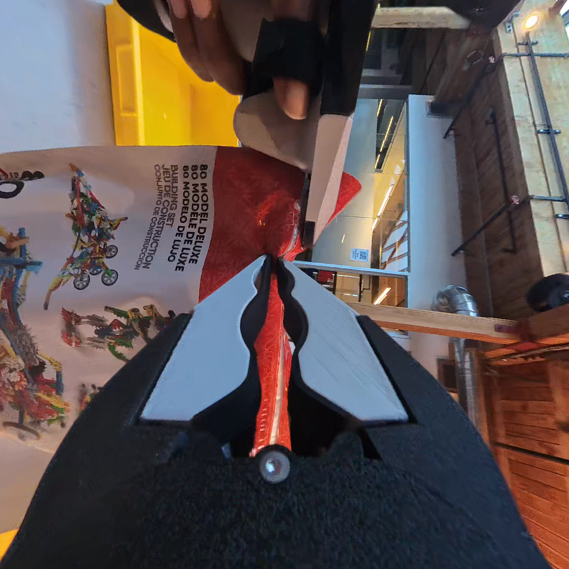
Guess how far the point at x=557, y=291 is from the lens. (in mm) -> 2334 mm
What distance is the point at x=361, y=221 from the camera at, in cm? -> 469.7 cm
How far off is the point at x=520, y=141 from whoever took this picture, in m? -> 3.379 m
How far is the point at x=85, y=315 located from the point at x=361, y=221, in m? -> 4.862 m
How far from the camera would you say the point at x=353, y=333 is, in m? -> 0.088 m
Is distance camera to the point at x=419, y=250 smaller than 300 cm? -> Nope
